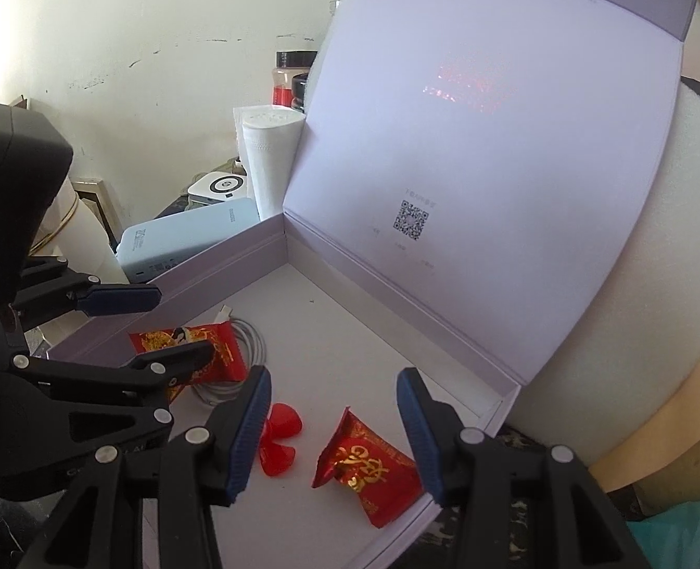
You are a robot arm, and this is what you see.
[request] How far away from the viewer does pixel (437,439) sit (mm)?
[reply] 75
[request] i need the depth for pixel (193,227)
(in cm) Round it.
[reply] 28
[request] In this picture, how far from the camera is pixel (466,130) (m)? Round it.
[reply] 0.15
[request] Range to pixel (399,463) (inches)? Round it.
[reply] 6
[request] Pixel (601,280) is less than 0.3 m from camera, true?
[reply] yes
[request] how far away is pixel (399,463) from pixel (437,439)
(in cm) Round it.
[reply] 10
